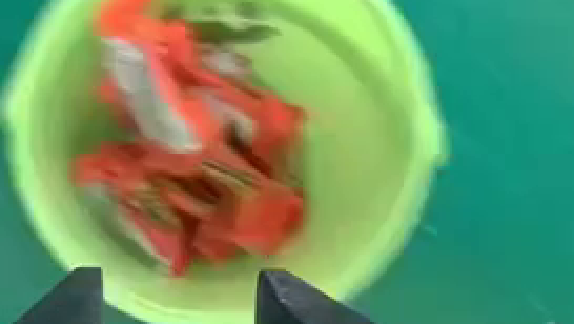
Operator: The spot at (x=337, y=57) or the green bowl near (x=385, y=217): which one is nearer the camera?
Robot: The green bowl near (x=385, y=217)
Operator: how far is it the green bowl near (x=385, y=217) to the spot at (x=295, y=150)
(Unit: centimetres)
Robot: 9.8 cm
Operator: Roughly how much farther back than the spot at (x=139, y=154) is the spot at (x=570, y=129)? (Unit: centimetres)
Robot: 7.8 cm
